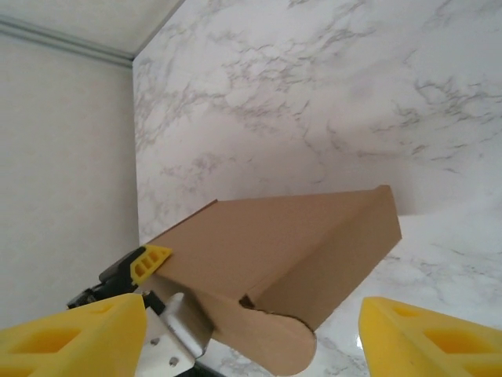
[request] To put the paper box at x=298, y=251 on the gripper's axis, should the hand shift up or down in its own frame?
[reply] It's down in the gripper's frame.
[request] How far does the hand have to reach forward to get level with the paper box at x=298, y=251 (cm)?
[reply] Around 9 cm to go.
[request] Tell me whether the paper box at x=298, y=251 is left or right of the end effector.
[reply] Right.
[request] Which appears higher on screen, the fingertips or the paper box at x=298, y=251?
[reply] In the photo, the paper box at x=298, y=251 appears higher than the fingertips.
